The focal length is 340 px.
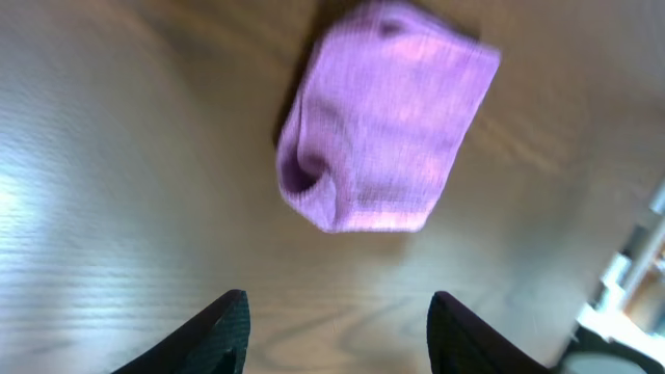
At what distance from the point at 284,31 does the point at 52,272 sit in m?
0.181

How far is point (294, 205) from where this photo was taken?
0.673 ft

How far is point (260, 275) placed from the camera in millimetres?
255

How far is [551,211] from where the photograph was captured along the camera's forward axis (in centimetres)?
51.5

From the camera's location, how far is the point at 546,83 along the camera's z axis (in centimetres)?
36.2

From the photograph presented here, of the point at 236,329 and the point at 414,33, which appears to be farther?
the point at 414,33

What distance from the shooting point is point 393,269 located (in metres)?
0.346

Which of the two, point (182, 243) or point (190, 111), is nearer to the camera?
point (190, 111)

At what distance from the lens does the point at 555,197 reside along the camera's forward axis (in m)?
0.500

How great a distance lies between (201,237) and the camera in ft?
0.707

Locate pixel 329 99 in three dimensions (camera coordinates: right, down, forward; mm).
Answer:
(-3, -52, 199)

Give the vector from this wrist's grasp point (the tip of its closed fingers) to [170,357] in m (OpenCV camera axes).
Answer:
(-0.028, -0.004, -0.037)

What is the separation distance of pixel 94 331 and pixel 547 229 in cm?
58.4

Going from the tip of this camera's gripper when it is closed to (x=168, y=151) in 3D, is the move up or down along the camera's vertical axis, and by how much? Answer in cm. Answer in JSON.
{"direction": "up", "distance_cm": 5.4}

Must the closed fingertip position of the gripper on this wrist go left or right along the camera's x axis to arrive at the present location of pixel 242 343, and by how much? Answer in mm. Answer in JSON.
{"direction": "left", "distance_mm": 24}

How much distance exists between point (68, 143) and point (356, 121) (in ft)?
0.502

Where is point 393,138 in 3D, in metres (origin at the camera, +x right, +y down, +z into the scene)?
(0.041, -0.035, 0.242)

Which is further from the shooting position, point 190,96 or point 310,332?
point 310,332

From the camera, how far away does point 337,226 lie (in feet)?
0.703

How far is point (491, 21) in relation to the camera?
0.914ft

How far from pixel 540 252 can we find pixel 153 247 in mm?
582

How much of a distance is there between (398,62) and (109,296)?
227 millimetres

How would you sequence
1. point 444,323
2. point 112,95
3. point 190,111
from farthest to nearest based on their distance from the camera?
point 190,111 → point 112,95 → point 444,323

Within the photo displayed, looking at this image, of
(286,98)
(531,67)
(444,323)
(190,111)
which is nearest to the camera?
(444,323)

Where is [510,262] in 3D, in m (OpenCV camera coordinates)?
(0.265, 0.113, 0.507)

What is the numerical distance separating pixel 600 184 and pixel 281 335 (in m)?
0.604

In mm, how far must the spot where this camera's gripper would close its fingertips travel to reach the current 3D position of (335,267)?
205
